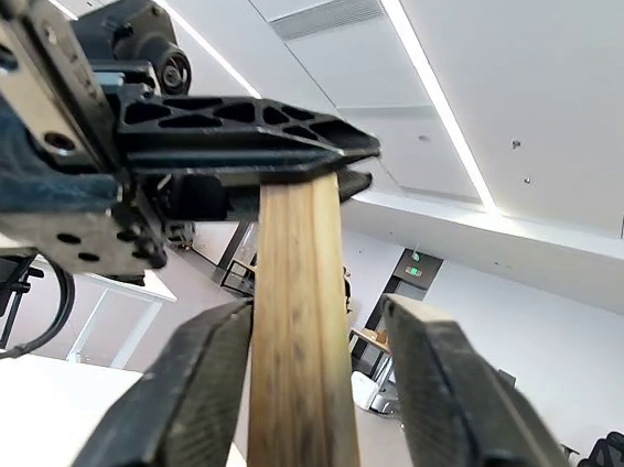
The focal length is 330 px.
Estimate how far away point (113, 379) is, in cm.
64.0
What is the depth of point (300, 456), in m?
0.083
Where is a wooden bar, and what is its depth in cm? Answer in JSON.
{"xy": [303, 443], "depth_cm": 8.3}
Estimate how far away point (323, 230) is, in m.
0.107
